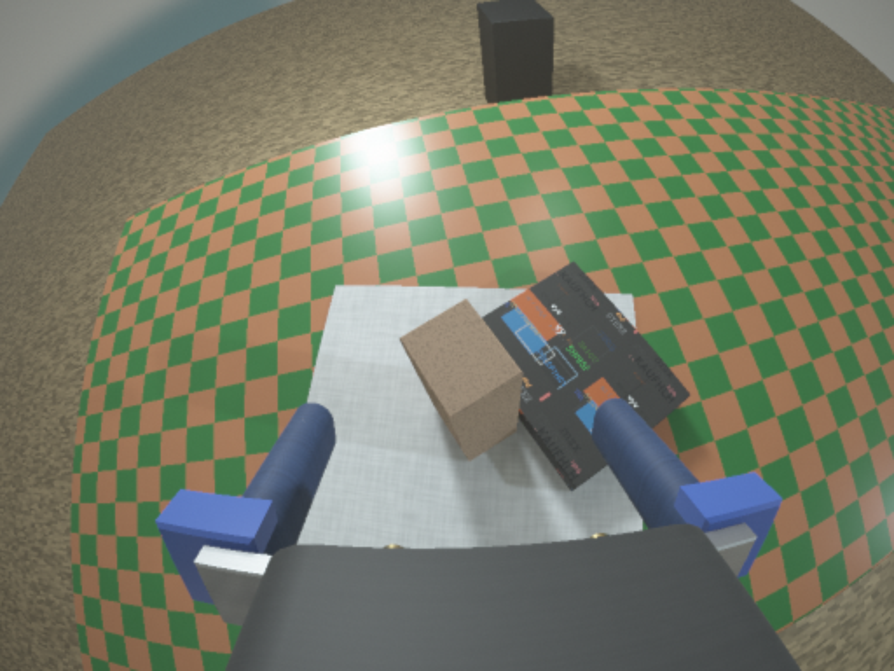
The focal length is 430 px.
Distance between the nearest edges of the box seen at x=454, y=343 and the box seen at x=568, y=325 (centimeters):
0.7
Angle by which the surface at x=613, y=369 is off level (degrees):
0
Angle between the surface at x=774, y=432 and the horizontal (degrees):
0
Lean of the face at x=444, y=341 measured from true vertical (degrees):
90
